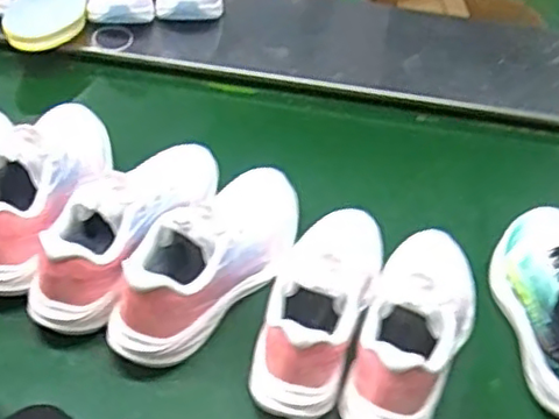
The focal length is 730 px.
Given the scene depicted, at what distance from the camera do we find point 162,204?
71.0 cm

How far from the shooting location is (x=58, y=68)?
98.4 centimetres

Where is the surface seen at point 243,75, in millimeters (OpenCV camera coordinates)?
(-48, -182, 989)

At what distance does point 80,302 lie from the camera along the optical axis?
67.0cm

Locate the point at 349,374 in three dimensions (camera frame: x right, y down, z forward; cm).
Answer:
(6.1, 14.3, 63.5)

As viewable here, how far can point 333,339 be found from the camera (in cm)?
61.1

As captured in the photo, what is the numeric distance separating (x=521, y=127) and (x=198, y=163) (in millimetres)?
452

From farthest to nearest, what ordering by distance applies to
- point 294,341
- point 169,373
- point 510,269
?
point 510,269 → point 169,373 → point 294,341

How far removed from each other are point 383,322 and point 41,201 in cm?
34.1

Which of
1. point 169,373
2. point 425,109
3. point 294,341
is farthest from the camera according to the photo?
point 425,109

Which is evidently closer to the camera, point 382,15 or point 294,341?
point 294,341

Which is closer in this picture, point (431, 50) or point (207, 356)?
point (207, 356)

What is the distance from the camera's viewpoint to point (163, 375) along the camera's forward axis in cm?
66.7

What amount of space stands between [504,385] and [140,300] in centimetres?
34.8

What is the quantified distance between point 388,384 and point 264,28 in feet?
1.983

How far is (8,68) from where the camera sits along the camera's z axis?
97.5 centimetres

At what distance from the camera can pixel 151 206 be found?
686 mm

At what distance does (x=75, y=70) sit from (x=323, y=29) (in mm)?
344

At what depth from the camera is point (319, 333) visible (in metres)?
0.601

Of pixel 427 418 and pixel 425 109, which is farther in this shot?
pixel 425 109

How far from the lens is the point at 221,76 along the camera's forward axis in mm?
992

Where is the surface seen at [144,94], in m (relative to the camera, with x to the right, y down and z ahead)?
(-0.182, -0.155, 0.983)

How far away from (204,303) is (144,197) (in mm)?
116
